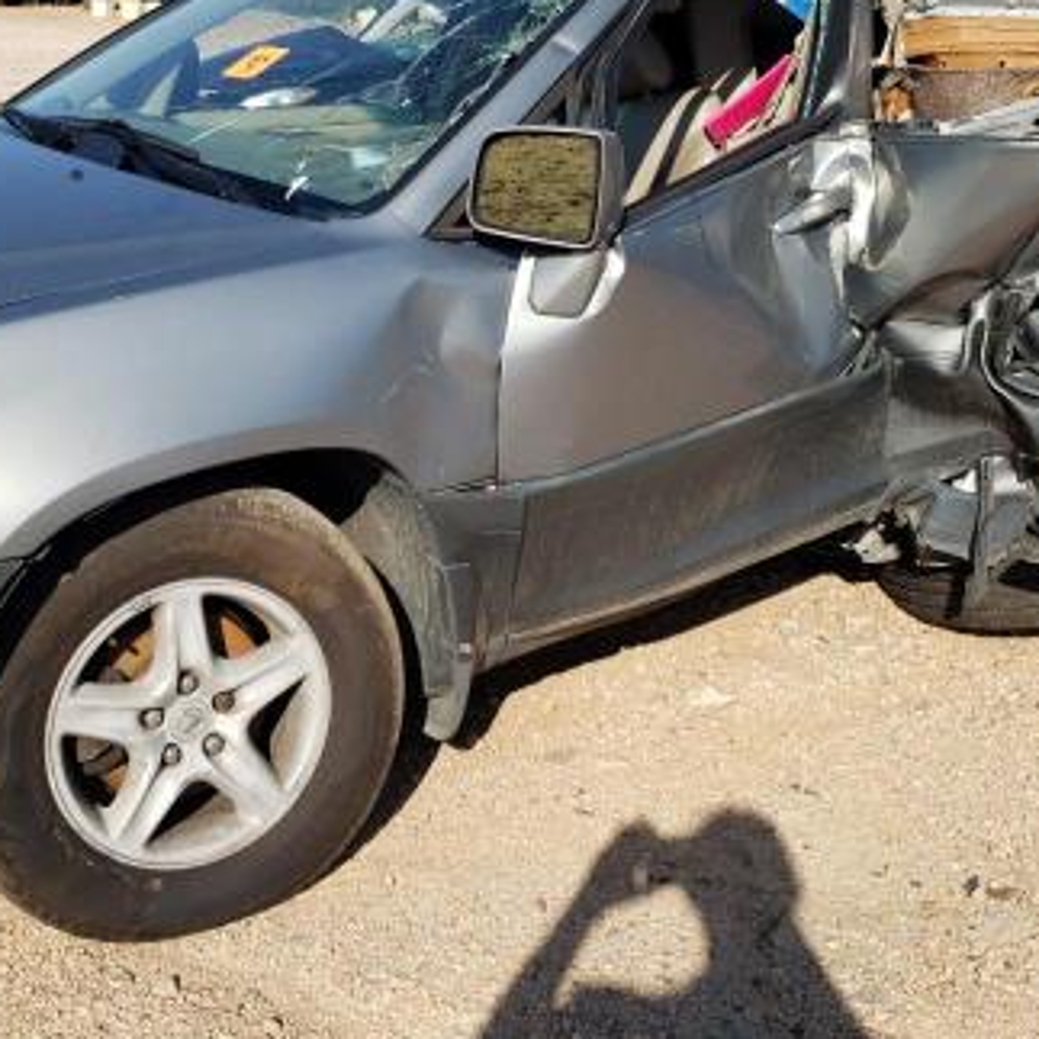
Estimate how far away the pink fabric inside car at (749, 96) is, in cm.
362.1
